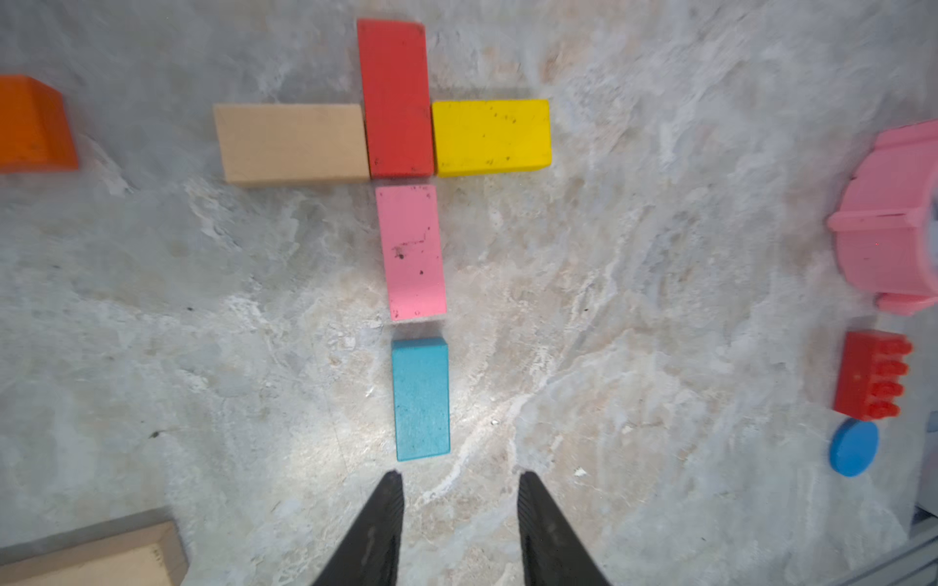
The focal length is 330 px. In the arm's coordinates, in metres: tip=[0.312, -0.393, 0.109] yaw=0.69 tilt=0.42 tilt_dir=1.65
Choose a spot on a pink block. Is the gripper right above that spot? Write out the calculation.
Pink block: pixel (408, 220)
Spot straight below the gripper: (425, 379)
Offset right in the picture ≈ -0.007 m
Offset up in the picture ≈ 0.076 m
Picture right, in the arm's axes = (cos(yaw), sin(yaw)) = (cos(0.69), sin(0.69)) = (0.771, 0.637)
Picture up, in the arm's axes = (-sin(yaw), cos(yaw)) = (-0.637, 0.771)
Move = offset right × picture right + offset up × picture up = -0.007 × (0.771, 0.637) + 0.076 × (-0.637, 0.771) = (-0.054, 0.054) m
New position = tip + move = (0.312, -0.393) + (-0.054, 0.054) = (0.258, -0.339) m
Length of the move = √((-0.054)² + 0.054²) = 0.076 m
Lined up (within 0.02 m)? 0.076 ≥ 0.02, so no
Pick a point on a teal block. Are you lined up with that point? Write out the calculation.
Teal block: pixel (418, 357)
Spot straight below the gripper: (425, 379)
Offset right in the picture ≈ -0.004 m
Offset up in the picture ≈ 0.011 m
Picture right, in the arm's axes = (cos(yaw), sin(yaw)) = (cos(0.69), sin(0.69)) = (0.771, 0.637)
Picture up, in the arm's axes = (-sin(yaw), cos(yaw)) = (-0.637, 0.771)
Move = offset right × picture right + offset up × picture up = -0.004 × (0.771, 0.637) + 0.011 × (-0.637, 0.771) = (-0.010, 0.006) m
New position = tip + move = (0.312, -0.393) + (-0.010, 0.006) = (0.302, -0.387) m
Length of the move = √((-0.010)² + 0.006²) = 0.012 m
Lined up (within 0.02 m)? 0.012 < 0.02, so yes
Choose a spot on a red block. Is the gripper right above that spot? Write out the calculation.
Red block: pixel (392, 43)
Spot straight below the gripper: (425, 379)
Offset right in the picture ≈ -0.013 m
Offset up in the picture ≈ 0.148 m
Picture right, in the arm's axes = (cos(yaw), sin(yaw)) = (cos(0.69), sin(0.69)) = (0.771, 0.637)
Picture up, in the arm's axes = (-sin(yaw), cos(yaw)) = (-0.637, 0.771)
Move = offset right × picture right + offset up × picture up = -0.013 × (0.771, 0.637) + 0.148 × (-0.637, 0.771) = (-0.104, 0.106) m
New position = tip + move = (0.312, -0.393) + (-0.104, 0.106) = (0.208, -0.287) m
Length of the move = √((-0.104)² + 0.106²) = 0.148 m
Lined up (within 0.02 m)? 0.148 ≥ 0.02, so no
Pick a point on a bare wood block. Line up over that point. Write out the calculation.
Bare wood block: pixel (285, 143)
Spot straight below the gripper: (425, 379)
Offset right in the picture ≈ -0.059 m
Offset up in the picture ≈ 0.106 m
Picture right, in the arm's axes = (cos(yaw), sin(yaw)) = (cos(0.69), sin(0.69)) = (0.771, 0.637)
Picture up, in the arm's axes = (-sin(yaw), cos(yaw)) = (-0.637, 0.771)
Move = offset right × picture right + offset up × picture up = -0.059 × (0.771, 0.637) + 0.106 × (-0.637, 0.771) = (-0.113, 0.044) m
New position = tip + move = (0.312, -0.393) + (-0.113, 0.044) = (0.199, -0.349) m
Length of the move = √((-0.113)² + 0.044²) = 0.121 m
Lined up before the move (within 0.02 m)? 0.121 ≥ 0.02, so no
